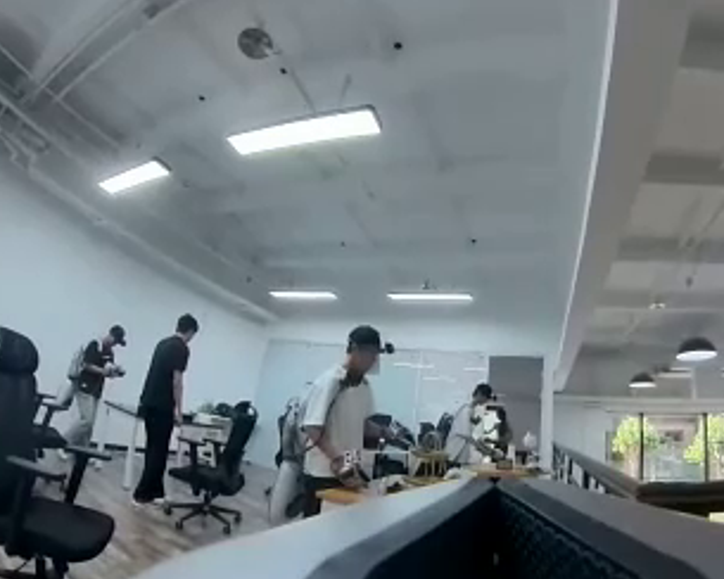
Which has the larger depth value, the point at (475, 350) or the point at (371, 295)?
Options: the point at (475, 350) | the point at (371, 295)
the point at (371, 295)
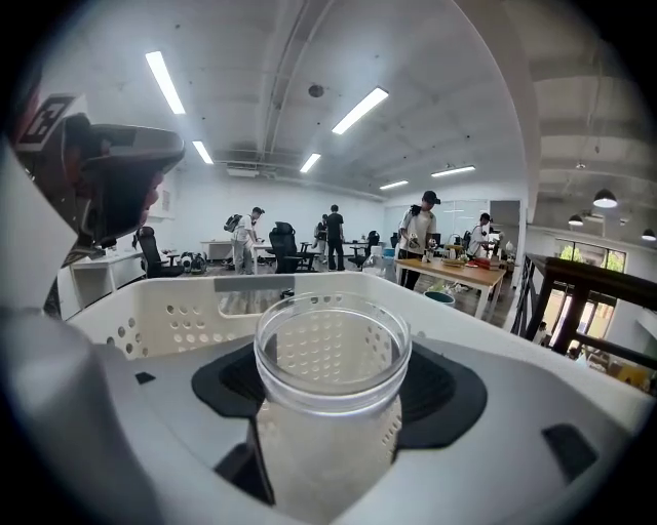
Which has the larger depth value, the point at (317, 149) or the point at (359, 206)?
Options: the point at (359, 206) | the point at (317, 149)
the point at (359, 206)
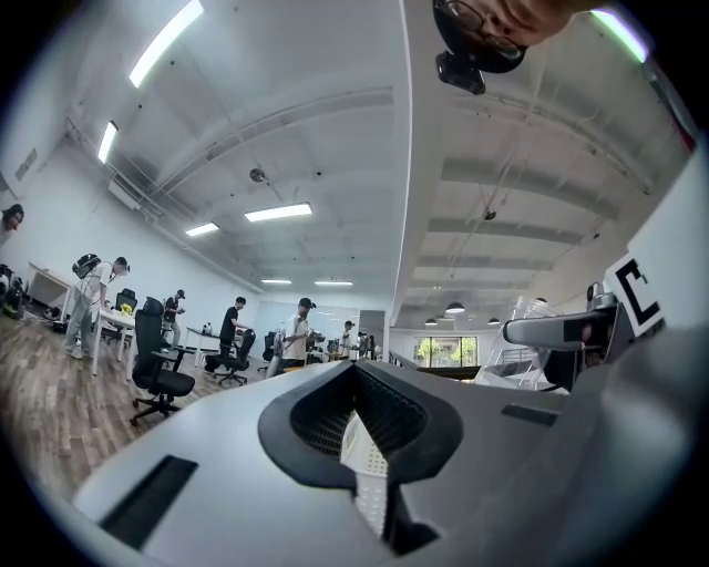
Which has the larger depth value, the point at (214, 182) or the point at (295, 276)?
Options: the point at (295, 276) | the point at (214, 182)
the point at (295, 276)
